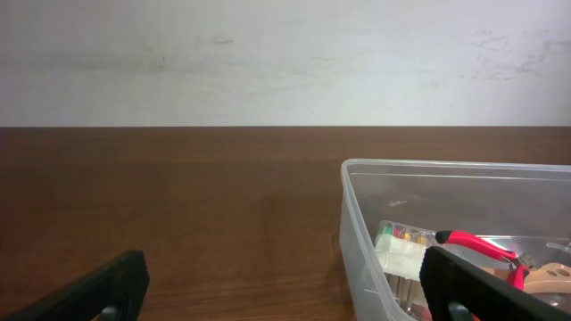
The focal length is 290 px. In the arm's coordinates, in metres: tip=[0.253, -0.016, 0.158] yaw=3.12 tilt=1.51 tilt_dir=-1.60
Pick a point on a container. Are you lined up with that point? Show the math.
Container: at (484, 199)
Spot straight below the gripper: below the picture
Gap right in the picture ≈ 0.234 m
Gap up in the picture ≈ 0.199 m
Picture right, in the arm's axes = (cos(yaw), sin(yaw)) = (cos(3.12), sin(3.12)) = (-1.000, 0.022)
Picture up, in the arm's axes = (-sin(yaw), cos(yaw)) = (-0.022, -1.000)
Move = gap right × picture right + gap up × picture up = 0.234 × (-1.000, 0.022) + 0.199 × (-0.022, -1.000) = (-0.238, -0.194) m
Goal = tip + move = (0.253, -0.016) + (-0.238, -0.194) = (0.015, -0.210) m
Length of the move = √((-0.238)² + (-0.194)²) = 0.307 m
Lined up (within 0.02 m)? 0.307 ≥ 0.02, so no
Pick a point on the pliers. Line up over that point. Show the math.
Pliers: at (459, 237)
Spot straight below the gripper: below the picture
Gap right in the picture ≈ 0.182 m
Gap up in the picture ≈ 0.149 m
Picture right, in the arm's axes = (cos(yaw), sin(yaw)) = (cos(3.12), sin(3.12)) = (-1.000, 0.022)
Picture up, in the arm's axes = (-sin(yaw), cos(yaw)) = (-0.022, -1.000)
Move = gap right × picture right + gap up × picture up = 0.182 × (-1.000, 0.022) + 0.149 × (-0.022, -1.000) = (-0.185, -0.145) m
Goal = tip + move = (0.253, -0.016) + (-0.185, -0.145) = (0.068, -0.161) m
Length of the move = √((-0.185)² + (-0.145)²) = 0.235 m
Lined up before the move (within 0.02 m)? 0.235 ≥ 0.02, so no
